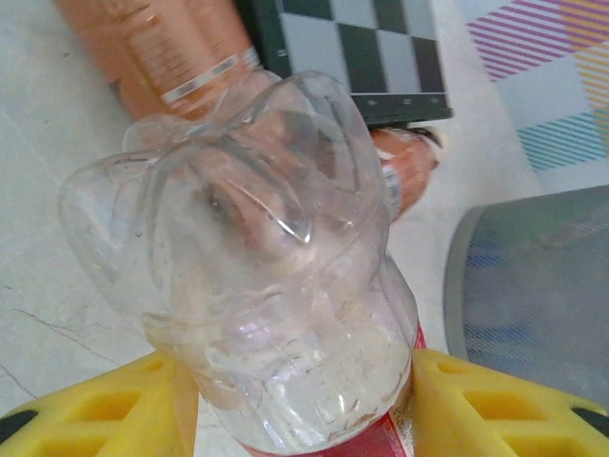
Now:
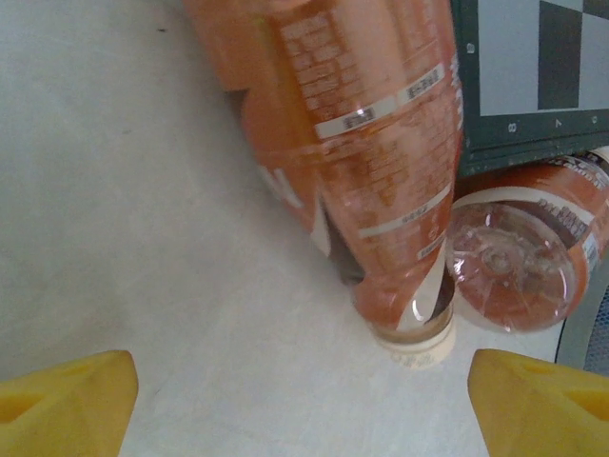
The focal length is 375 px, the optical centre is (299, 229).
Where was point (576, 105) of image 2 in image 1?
[386, 91]
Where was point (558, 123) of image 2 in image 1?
[371, 102]
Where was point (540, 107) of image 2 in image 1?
[352, 91]
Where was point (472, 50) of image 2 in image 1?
[283, 54]
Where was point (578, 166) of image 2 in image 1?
[393, 131]
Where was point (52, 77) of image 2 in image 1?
out of view
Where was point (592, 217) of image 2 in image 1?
[392, 156]
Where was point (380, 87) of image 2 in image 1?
[199, 70]
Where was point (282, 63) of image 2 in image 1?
[139, 61]
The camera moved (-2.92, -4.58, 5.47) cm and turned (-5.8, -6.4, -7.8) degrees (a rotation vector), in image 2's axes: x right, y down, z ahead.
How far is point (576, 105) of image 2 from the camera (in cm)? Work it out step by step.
In image 1: (386, 91)
Lens distortion: small
Without the rotation = (386, 91) rotated by (5.8, 6.4, 7.8) degrees = (459, 57)
Disparity in x = 459 - 576 = -117 px
Pixels from centre = 459 - 299 = 160 px
Depth = (focal length * move right - pixels from centre * move ahead) / disparity = (375 * (-2.92) - 160 * 5.47) / (-117) = (-1095 - 875.2) / (-117) = -1970.2 / (-117) = 16.8 cm
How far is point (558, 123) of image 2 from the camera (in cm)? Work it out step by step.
In image 1: (371, 102)
Lens distortion: small
Without the rotation = (371, 102) rotated by (5.8, 6.4, 7.8) degrees = (440, 68)
Disparity in x = 440 - 558 = -118 px
Pixels from centre = 440 - 299 = 141 px
Depth = (focal length * move right - pixels from centre * move ahead) / disparity = (375 * (-2.92) - 141 * 5.47) / (-118) = (-1095 - 771.27) / (-118) = -1866.27 / (-118) = 15.8 cm
